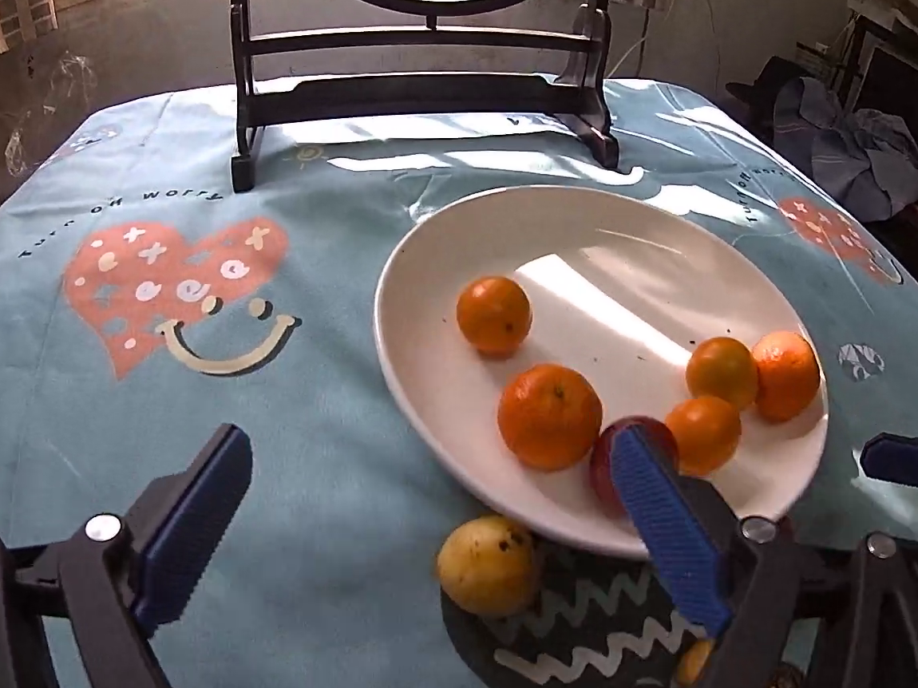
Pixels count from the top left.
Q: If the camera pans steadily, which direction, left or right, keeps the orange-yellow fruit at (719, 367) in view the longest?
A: right
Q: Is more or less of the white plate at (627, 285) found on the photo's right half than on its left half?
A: more
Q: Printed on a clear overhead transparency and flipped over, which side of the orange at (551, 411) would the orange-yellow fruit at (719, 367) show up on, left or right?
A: left
